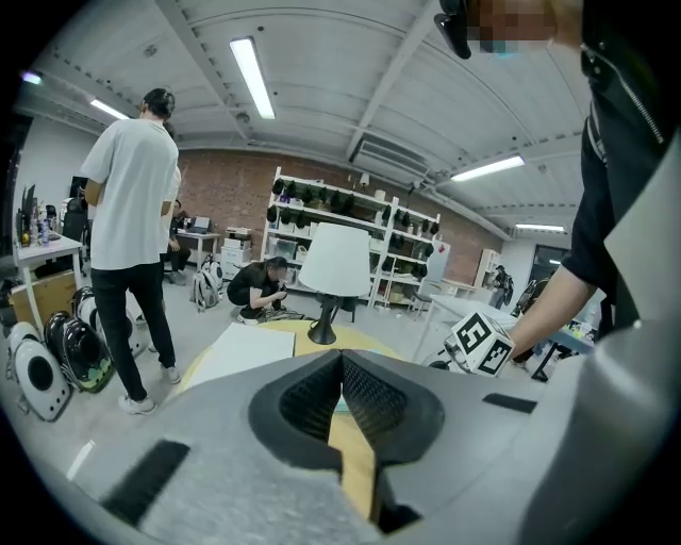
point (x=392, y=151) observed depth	2.24 metres
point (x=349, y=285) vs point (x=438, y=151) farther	Point (x=438, y=151)
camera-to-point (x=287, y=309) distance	2.17 metres
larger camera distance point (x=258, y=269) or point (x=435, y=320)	Point (x=258, y=269)
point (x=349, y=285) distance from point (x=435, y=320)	1.24 metres
